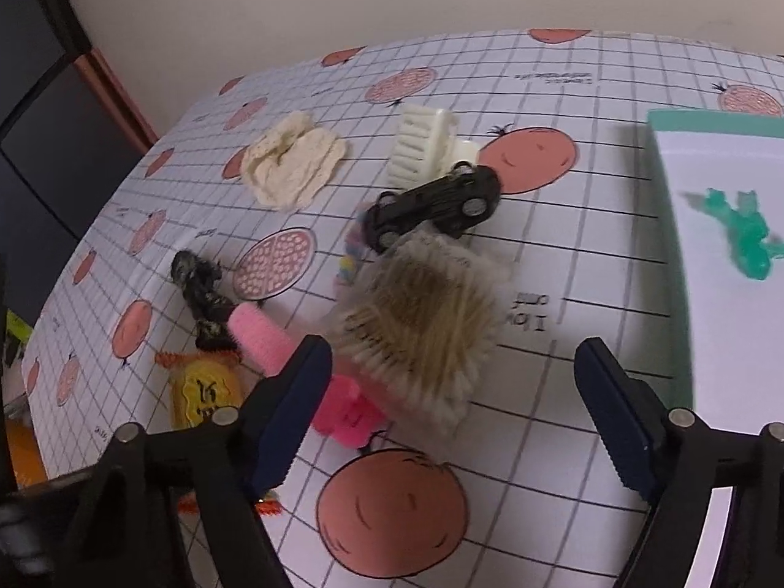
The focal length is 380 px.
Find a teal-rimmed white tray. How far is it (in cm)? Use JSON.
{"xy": [669, 235], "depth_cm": 15.5}
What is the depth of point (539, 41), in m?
0.342
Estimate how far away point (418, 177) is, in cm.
20.9
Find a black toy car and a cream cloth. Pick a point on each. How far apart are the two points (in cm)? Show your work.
Black toy car: at (437, 203), depth ~ 18.5 cm
Cream cloth: at (292, 157), depth ~ 26.1 cm
Offset across the image ~ 11.9 cm
Depth offset = 26.1 - 18.5 = 7.6 cm
Distance = sqrt(offset across the image**2 + depth offset**2) = sqrt(11.9**2 + 7.6**2) = 14.1 cm
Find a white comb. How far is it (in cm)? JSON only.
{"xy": [421, 141], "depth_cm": 20.6}
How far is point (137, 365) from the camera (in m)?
0.219
